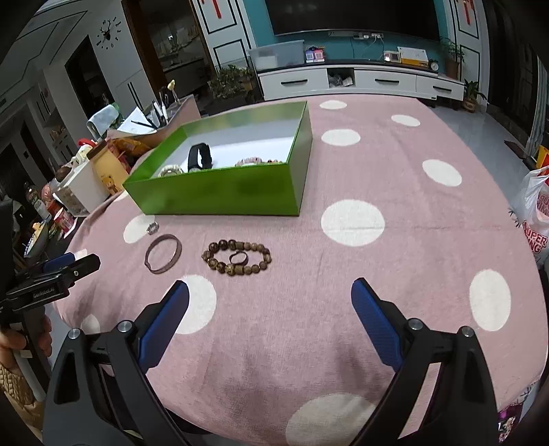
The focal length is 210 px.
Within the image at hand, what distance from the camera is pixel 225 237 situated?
25.1 cm

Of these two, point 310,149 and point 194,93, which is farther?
point 194,93

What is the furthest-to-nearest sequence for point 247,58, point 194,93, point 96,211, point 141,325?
point 194,93 → point 247,58 → point 96,211 → point 141,325

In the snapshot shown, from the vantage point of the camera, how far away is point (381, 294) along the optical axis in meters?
0.163

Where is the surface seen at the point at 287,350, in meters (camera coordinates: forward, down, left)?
(0.152, 0.106, -0.013)

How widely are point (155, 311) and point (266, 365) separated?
116 mm

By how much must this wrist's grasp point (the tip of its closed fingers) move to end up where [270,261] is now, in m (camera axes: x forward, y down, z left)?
(0.084, 0.002, 0.002)

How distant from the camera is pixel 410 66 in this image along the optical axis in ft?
3.873

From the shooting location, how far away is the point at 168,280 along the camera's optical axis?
225mm

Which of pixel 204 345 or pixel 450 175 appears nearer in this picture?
pixel 204 345

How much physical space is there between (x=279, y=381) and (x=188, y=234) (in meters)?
0.212

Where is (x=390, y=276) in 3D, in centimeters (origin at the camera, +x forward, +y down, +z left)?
(17.2, 5.0, -11.1)

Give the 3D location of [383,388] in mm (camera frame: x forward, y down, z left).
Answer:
(108, 129, -87)

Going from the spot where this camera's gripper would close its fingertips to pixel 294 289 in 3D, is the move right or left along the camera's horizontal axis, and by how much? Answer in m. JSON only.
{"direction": "right", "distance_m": 0.020}

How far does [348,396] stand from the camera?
11.3cm

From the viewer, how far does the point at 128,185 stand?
274 millimetres

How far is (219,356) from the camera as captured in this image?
0.158 m

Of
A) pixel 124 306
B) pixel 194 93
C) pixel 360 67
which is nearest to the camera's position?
pixel 124 306

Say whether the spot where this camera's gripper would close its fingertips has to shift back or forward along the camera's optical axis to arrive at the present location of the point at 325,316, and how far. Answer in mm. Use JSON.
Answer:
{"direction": "forward", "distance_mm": 35}

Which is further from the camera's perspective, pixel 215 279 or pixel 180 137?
pixel 180 137

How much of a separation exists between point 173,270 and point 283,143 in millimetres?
283

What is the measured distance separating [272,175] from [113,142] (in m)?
0.539

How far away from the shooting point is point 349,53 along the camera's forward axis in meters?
1.442

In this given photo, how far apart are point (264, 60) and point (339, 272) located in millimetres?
1927

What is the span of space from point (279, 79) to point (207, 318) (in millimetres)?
1920

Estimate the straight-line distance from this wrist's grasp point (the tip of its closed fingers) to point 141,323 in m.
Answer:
0.083

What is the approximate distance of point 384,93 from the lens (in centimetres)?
141.9
